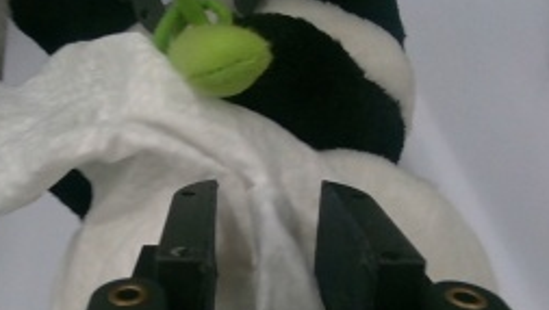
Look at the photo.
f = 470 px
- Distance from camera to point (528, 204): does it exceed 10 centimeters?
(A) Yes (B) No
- A
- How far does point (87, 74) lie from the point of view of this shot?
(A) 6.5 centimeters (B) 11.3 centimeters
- B
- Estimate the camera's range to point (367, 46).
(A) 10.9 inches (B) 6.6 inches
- B
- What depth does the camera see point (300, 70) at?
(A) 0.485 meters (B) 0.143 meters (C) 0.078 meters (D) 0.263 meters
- B
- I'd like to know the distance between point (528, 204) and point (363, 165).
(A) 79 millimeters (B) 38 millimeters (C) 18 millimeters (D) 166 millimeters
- D
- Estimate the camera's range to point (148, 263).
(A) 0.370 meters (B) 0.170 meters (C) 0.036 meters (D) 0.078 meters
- D
